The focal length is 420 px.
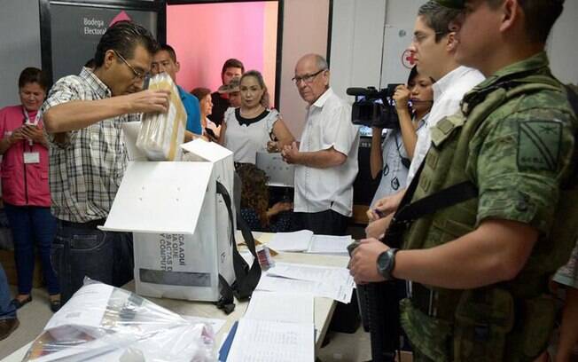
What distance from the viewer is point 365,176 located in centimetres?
304

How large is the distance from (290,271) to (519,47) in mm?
959

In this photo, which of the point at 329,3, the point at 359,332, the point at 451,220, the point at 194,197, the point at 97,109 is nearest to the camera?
the point at 451,220

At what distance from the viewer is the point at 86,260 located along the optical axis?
139 cm

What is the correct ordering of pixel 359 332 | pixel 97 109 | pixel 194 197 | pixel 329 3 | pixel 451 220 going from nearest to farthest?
pixel 451 220, pixel 194 197, pixel 97 109, pixel 359 332, pixel 329 3

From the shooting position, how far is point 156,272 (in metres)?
1.15

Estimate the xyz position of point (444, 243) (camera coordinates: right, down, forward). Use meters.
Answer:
(0.28, 0.11, 0.76)

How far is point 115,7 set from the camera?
3.28 m

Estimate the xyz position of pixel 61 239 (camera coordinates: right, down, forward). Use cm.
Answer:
(-77, 20, 142)

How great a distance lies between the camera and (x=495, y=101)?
714 mm

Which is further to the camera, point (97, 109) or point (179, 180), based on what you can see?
point (97, 109)

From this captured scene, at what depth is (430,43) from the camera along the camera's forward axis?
137 centimetres

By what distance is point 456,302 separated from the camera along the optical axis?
786mm

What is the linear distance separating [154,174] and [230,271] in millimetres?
378

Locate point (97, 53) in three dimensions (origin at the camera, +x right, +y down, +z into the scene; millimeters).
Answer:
(-675, -449, 1485)

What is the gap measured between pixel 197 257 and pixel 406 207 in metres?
0.58

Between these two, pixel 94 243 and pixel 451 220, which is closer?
pixel 451 220

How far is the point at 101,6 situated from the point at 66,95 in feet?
7.52

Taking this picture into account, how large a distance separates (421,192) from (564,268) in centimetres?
119

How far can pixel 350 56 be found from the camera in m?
3.33

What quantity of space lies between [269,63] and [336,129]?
1394 millimetres

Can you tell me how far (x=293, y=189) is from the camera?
9.07 ft
